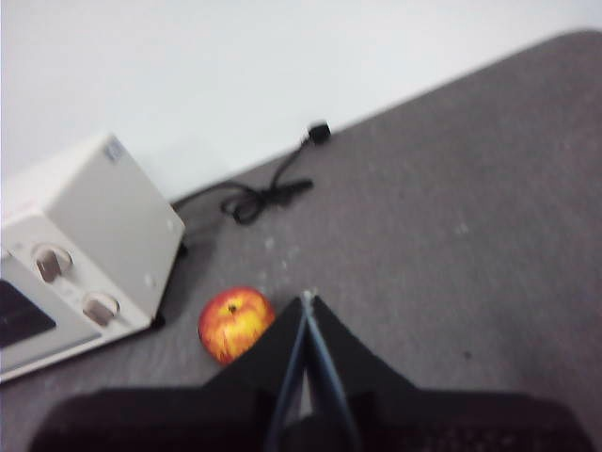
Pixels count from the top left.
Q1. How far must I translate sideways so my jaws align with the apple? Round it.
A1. Left: 0.06 m

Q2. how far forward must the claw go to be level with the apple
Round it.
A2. About 0.22 m

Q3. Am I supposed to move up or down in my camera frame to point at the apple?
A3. Down

